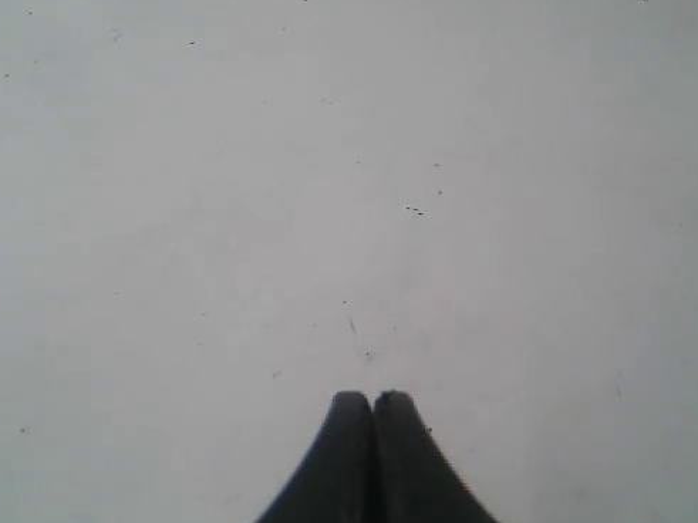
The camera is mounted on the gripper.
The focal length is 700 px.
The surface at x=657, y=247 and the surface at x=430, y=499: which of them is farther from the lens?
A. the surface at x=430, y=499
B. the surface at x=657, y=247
B. the surface at x=657, y=247
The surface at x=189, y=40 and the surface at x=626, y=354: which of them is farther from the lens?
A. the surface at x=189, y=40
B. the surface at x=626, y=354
A. the surface at x=189, y=40
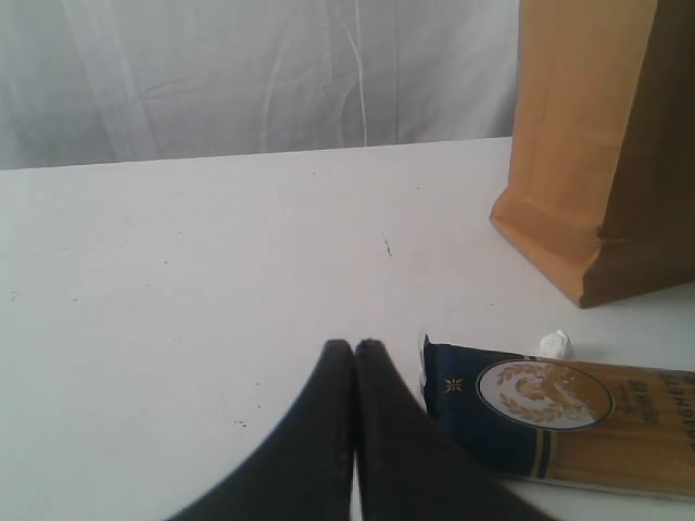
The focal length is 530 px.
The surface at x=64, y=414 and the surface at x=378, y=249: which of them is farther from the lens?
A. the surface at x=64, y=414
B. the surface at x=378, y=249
B. the surface at x=378, y=249
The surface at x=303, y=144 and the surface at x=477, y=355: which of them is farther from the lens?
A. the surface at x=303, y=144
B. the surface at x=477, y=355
A. the surface at x=303, y=144
